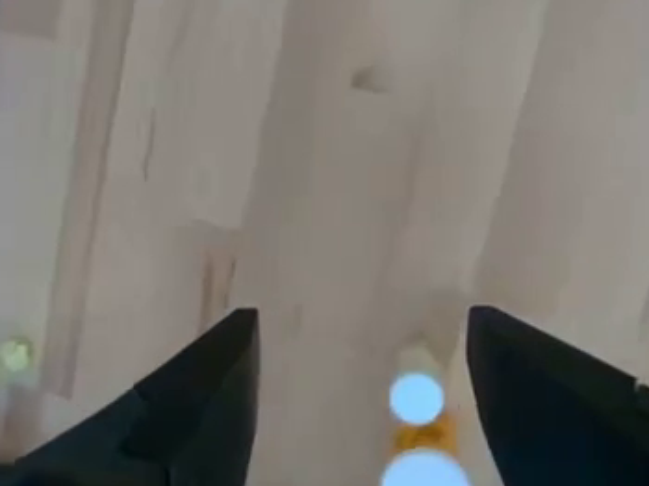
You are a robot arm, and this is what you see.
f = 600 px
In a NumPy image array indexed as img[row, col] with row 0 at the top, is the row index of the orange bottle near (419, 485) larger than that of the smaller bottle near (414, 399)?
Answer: yes
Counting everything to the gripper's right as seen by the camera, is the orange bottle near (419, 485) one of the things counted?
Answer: yes
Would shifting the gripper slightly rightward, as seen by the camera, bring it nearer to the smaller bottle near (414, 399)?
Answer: yes
